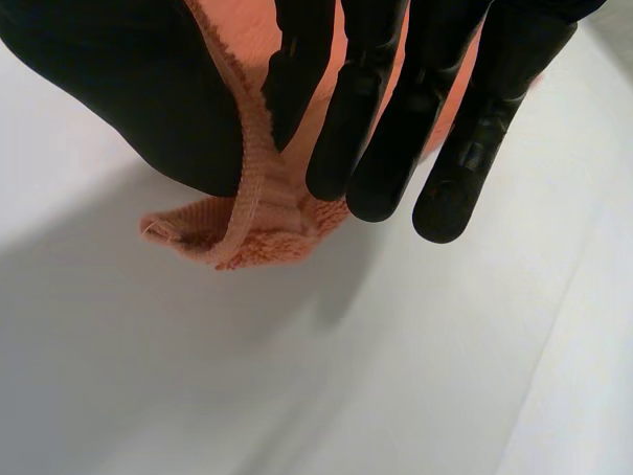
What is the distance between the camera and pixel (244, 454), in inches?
5.8 in
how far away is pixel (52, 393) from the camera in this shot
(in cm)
12.7 cm
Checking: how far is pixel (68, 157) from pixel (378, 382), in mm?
152 mm
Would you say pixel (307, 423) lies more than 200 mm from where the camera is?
no
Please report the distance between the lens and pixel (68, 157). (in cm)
14.8 cm
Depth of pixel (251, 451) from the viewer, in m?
0.147 m
